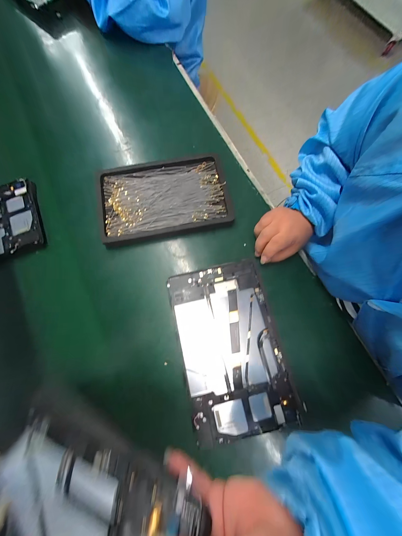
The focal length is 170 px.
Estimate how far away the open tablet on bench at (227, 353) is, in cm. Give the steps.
Edges: (214, 266), (255, 435)
Actual size ≈ 26.9 cm
Size in pixels = √((255 - 214)² + (435 - 266)²) = 174 px
Distance = focal length × actual size / size in pixels = 170 × 26.9 / 174 = 26.3 cm
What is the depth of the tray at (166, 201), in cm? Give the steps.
Edges: (102, 209), (226, 186)
Actual size ≈ 24.5 cm
Size in pixels = √((226 - 102)² + (209 - 186)²) = 126 px
Distance = focal length × actual size / size in pixels = 170 × 24.5 / 126 = 33.1 cm
